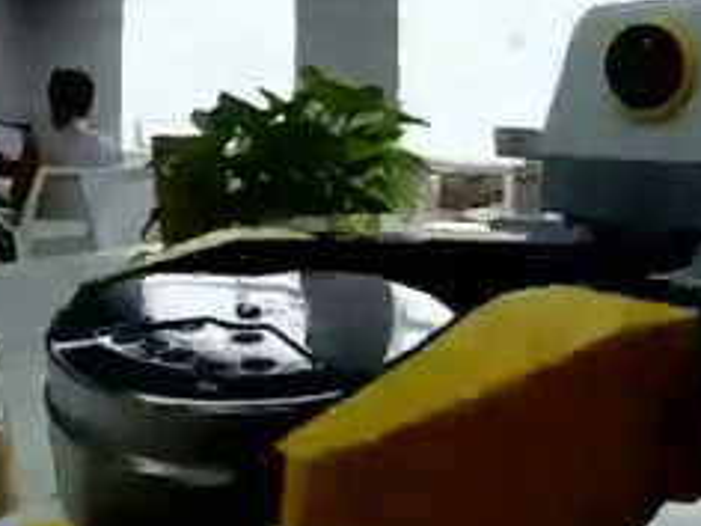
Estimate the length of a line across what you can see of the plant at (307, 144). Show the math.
True size ≈ 41.2 cm
Opposite edges: (158, 163), (403, 133)
Size in the image = √((403 − 158)² + (163 − 133)²) = 247 px
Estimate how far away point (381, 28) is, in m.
2.73
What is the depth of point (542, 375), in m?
0.05
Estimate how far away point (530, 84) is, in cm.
231.2
